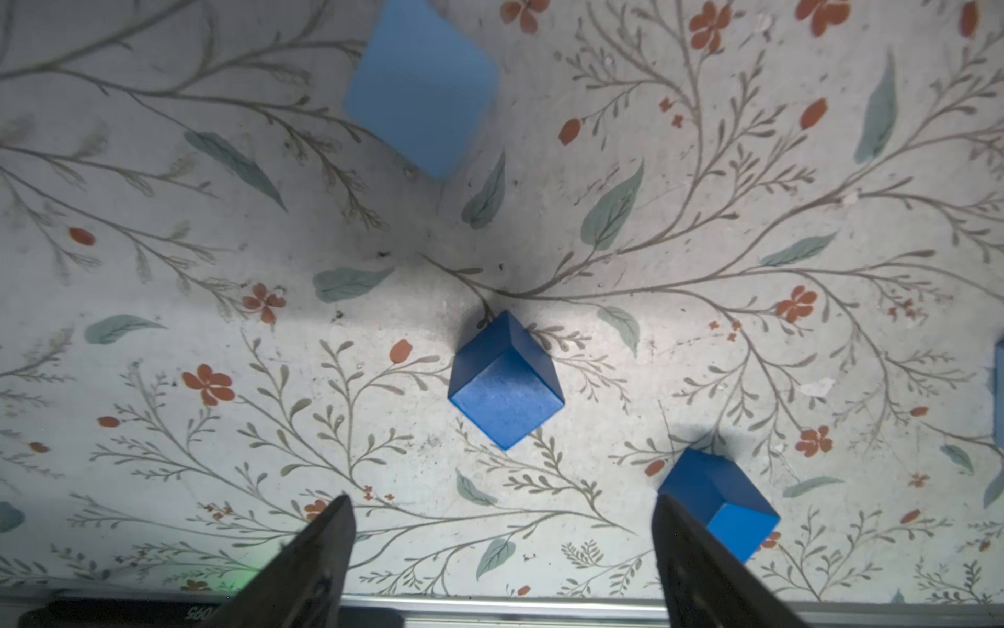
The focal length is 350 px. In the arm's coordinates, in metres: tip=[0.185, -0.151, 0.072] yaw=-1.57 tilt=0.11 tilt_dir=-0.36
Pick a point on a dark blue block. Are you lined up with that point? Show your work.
Dark blue block: at (503, 378)
Spot straight below the gripper: (495, 429)
Offset right in the image ≈ 0.003 m
Offset up in the image ≈ 0.020 m
Image right, in the arm's axes = (cos(yaw), sin(yaw)) = (cos(-1.57), sin(-1.57)) = (0.001, -1.000)
Image up, in the arm's axes = (-sin(yaw), cos(yaw)) = (1.000, 0.001)
Move = offset right * image right + offset up * image up = 0.003 * (0.001, -1.000) + 0.020 * (1.000, 0.001) = (0.020, -0.003) m
Goal = tip + move = (0.185, -0.151) + (0.020, -0.003) = (0.205, -0.154) m
Distance to move = sqrt(0.020^2 + (-0.003)^2) = 0.02022 m
Lined up (within 0.02 m)? 0.02022 >= 0.02, so no
